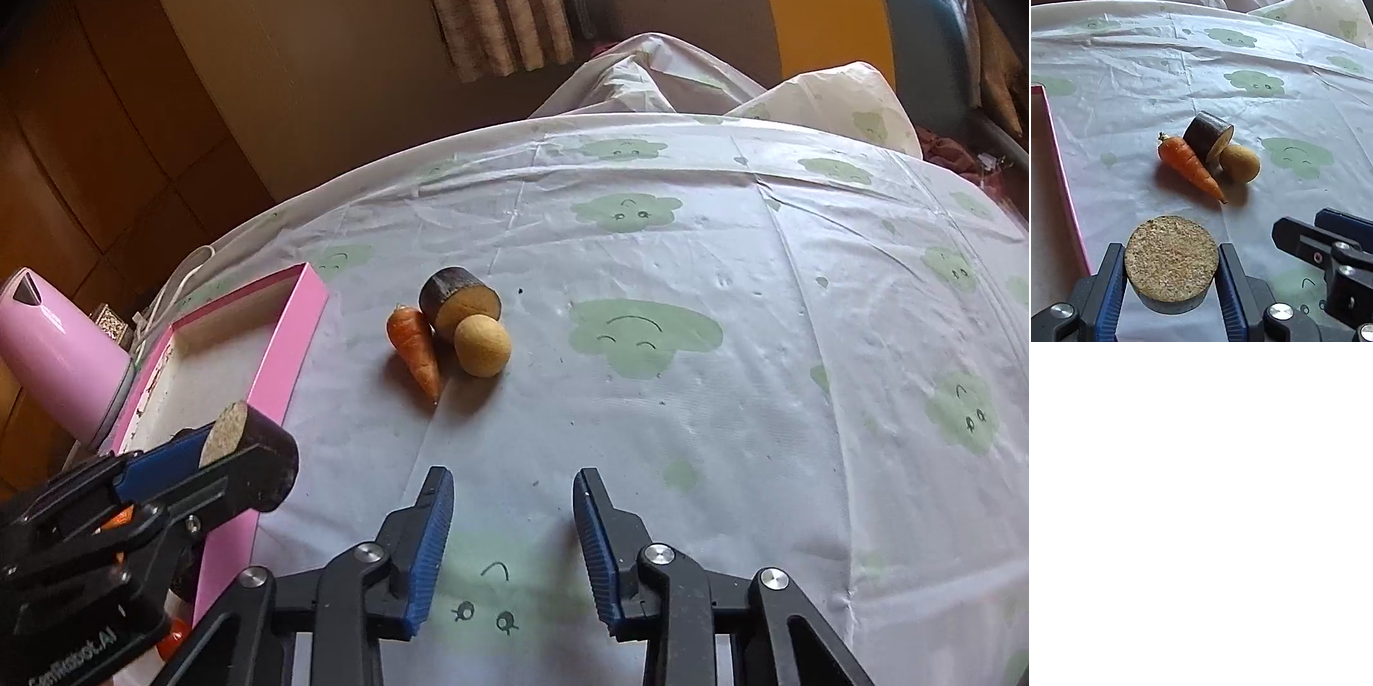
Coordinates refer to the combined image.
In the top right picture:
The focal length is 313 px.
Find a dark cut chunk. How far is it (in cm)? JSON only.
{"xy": [1206, 132], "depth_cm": 20.9}
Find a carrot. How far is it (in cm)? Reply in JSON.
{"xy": [1191, 166], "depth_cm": 20.4}
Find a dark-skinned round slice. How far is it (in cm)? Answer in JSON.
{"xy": [1172, 256], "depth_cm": 11.2}
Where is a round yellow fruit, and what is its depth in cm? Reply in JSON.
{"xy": [1239, 162], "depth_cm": 20.5}
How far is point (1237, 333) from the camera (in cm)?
7.8
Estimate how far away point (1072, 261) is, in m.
0.158
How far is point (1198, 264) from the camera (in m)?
0.110
